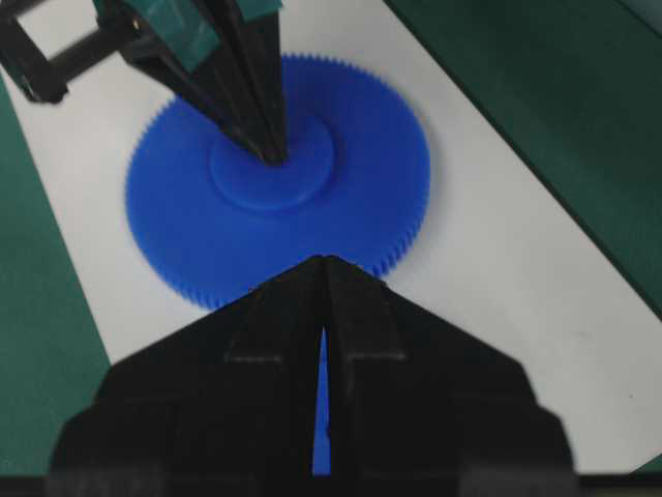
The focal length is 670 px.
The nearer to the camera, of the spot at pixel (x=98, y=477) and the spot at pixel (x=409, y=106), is the spot at pixel (x=98, y=477).
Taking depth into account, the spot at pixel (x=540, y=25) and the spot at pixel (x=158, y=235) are 9.9 inches apart.
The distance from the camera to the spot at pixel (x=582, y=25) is 15.4 inches.
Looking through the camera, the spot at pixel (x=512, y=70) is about 14.9 inches away.
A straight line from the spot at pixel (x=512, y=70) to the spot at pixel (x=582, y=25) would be 2.2 inches long.
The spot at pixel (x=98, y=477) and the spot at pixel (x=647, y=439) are 10.5 inches apart.
